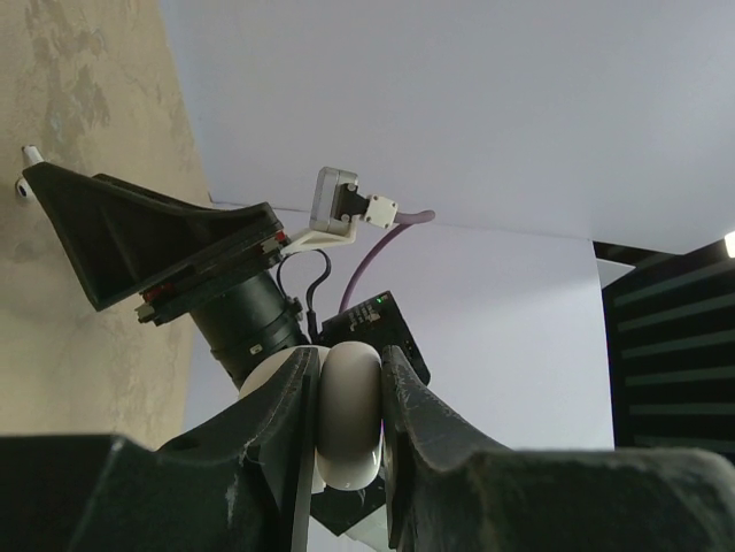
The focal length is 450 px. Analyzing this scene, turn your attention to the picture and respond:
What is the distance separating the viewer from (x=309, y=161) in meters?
0.81

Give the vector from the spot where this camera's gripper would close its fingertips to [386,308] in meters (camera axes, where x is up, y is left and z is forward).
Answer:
(0.006, -0.017, 0.145)

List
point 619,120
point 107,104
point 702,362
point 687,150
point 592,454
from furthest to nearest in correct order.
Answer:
point 702,362 → point 687,150 → point 619,120 → point 107,104 → point 592,454

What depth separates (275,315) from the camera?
0.28 m

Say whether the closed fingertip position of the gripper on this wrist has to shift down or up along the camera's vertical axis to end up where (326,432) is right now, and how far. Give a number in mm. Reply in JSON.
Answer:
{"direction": "down", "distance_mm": 18}

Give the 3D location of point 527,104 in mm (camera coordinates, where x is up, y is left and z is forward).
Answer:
(263, -231, 664)

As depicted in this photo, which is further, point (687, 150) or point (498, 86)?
point (687, 150)

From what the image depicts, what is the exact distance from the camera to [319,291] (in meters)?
0.93

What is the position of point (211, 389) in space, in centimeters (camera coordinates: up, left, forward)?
(-20.0, 29.6, 81.5)

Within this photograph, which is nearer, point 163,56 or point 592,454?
point 592,454

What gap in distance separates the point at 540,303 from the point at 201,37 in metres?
0.86

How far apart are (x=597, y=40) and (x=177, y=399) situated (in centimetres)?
79.4

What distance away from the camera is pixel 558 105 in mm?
666

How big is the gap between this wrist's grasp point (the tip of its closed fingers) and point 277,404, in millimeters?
57

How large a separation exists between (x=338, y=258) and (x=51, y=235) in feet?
2.24

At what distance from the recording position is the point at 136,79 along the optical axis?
0.43m

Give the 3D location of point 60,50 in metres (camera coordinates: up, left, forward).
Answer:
(0.152, 0.207, 0.292)

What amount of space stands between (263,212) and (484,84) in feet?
1.68

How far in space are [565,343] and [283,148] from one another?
0.75 metres

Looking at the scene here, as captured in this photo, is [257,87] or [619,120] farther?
[619,120]

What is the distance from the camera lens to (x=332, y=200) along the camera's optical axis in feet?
0.92

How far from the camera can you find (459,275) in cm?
102.3

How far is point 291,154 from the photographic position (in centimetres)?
78.8

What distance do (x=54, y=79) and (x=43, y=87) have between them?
1.7 centimetres

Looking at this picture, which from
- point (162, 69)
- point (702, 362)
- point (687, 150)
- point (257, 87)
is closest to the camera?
point (162, 69)

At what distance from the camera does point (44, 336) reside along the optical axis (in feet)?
0.98

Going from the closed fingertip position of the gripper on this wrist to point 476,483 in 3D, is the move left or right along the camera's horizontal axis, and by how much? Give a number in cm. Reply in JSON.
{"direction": "right", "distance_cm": 1.6}
